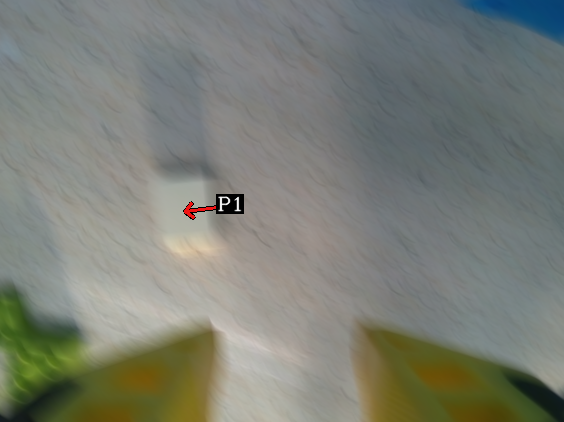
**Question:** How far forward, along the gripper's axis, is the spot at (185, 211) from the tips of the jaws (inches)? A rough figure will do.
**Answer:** 4 inches

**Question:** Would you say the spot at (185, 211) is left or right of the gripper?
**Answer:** left

